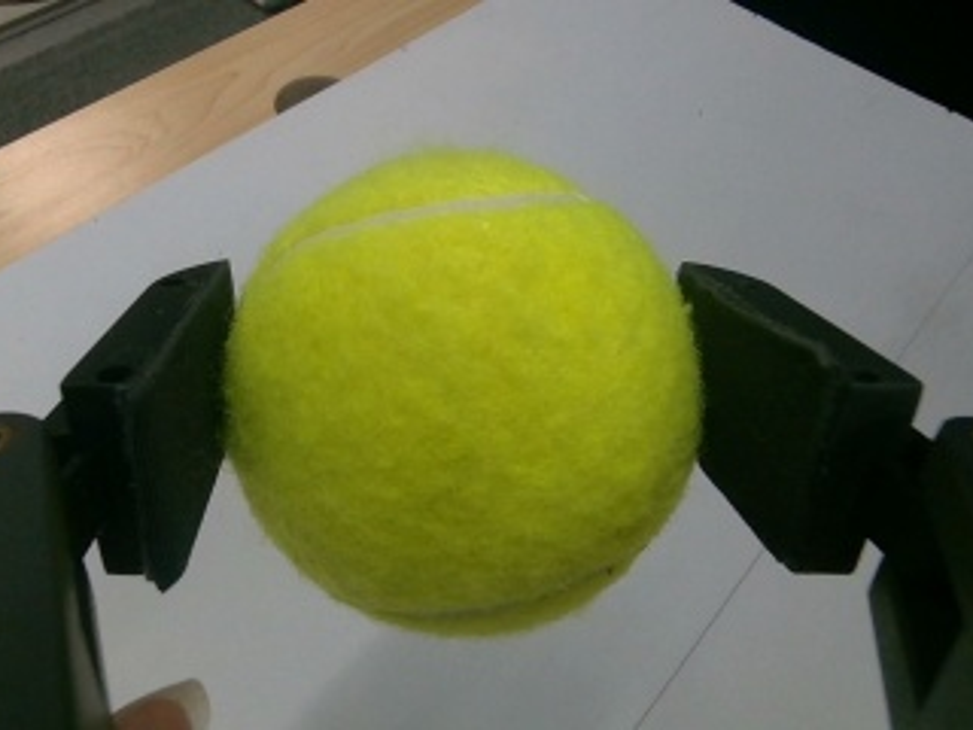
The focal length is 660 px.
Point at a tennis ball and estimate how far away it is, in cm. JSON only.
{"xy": [463, 390], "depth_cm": 6.0}
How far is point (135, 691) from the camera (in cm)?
20.2
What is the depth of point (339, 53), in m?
0.412
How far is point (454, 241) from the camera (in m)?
0.063
